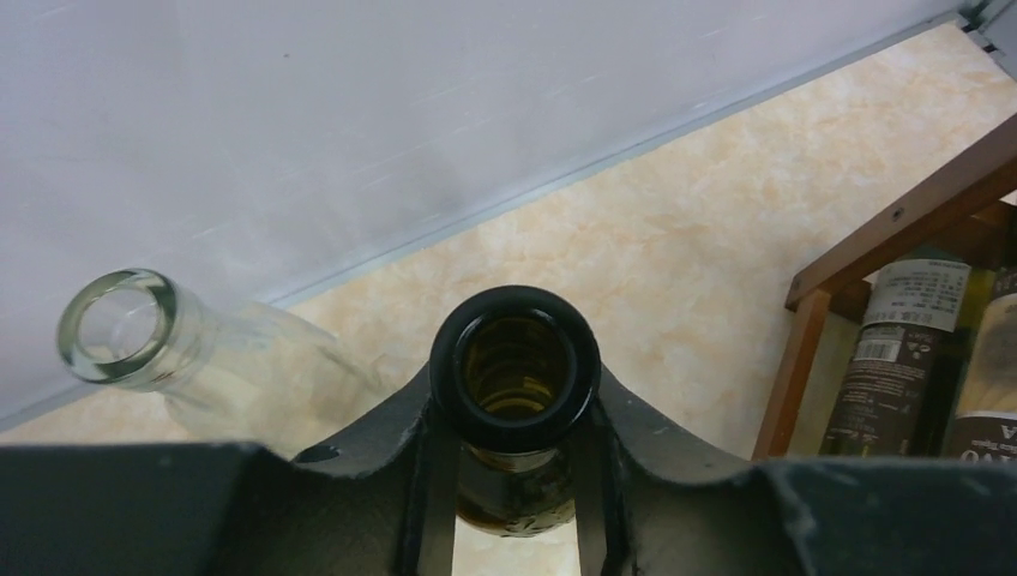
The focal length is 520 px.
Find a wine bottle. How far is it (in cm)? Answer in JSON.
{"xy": [513, 351], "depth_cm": 11.6}
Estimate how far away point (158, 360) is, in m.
0.13
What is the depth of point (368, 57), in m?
0.27
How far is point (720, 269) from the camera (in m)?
0.41
